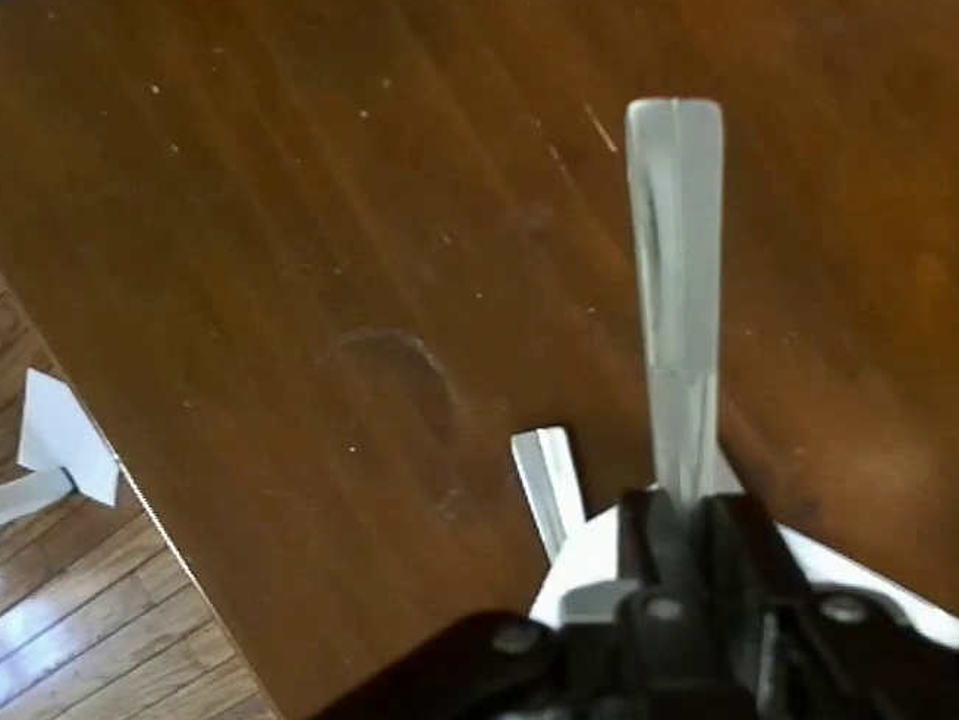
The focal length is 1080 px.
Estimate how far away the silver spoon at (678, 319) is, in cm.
16.0
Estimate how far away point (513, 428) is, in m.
0.340
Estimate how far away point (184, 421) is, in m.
0.390
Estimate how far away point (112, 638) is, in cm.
144.7
